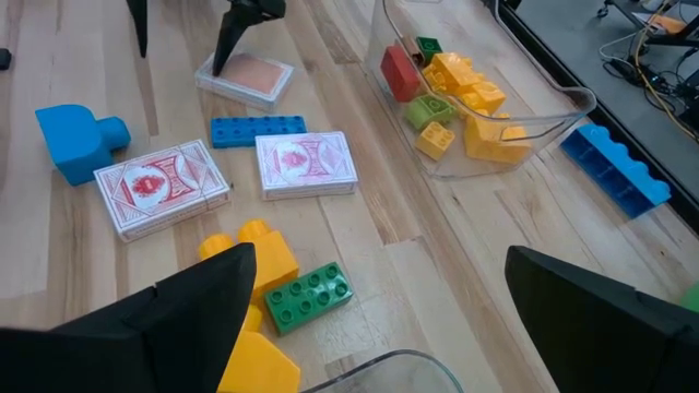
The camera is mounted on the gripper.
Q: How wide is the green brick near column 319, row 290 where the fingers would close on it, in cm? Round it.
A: ~3cm.
